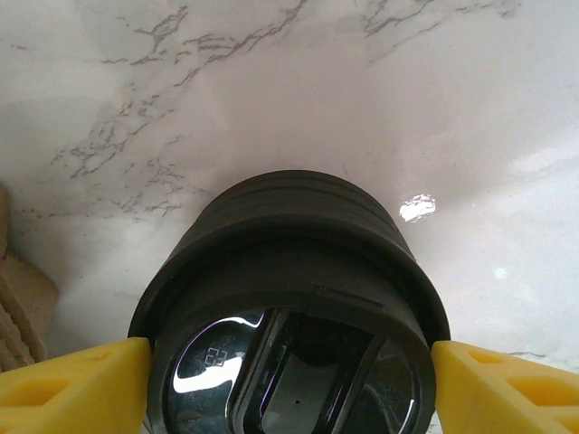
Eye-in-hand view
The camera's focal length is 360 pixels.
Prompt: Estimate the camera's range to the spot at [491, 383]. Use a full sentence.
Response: The spot at [491, 383] appears at a camera distance of 3in.

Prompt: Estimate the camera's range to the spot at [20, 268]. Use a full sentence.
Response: The spot at [20, 268] appears at a camera distance of 5in.

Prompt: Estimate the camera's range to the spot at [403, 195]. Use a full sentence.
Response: The spot at [403, 195] appears at a camera distance of 5in.

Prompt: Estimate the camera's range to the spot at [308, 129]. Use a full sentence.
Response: The spot at [308, 129] appears at a camera distance of 5in.

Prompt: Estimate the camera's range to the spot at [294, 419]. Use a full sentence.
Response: The spot at [294, 419] appears at a camera distance of 3in.

